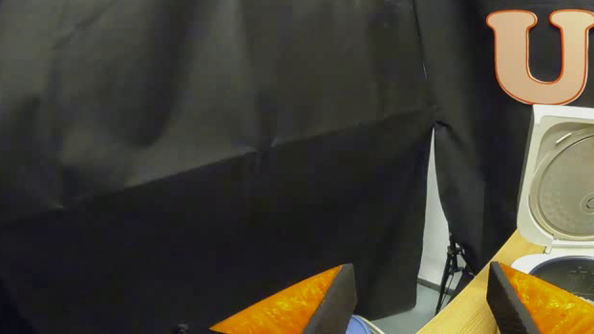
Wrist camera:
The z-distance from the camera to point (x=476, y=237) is 104.9 cm.
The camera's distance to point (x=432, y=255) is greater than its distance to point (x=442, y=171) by 23.6 cm.
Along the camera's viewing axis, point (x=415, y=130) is 93.9 cm out.
